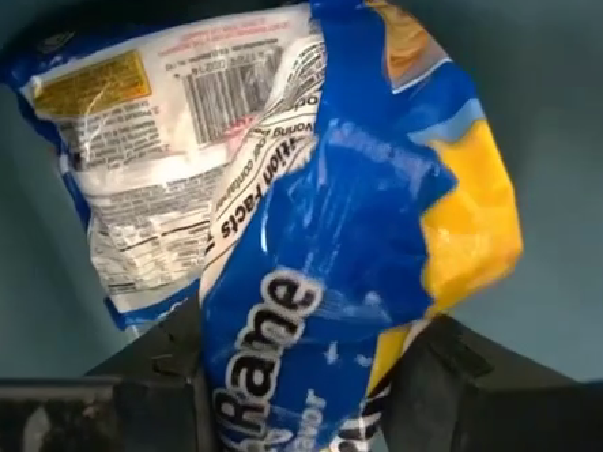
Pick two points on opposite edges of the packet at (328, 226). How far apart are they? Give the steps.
Actual size ~ 4.1 cm
Opposite edges: (221, 179), (474, 290)
Size in pixels = sqrt((474 - 221)**2 + (290 - 179)**2) = 276 px
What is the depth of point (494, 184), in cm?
6.1
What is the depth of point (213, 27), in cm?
12.9
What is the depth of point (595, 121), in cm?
22.2
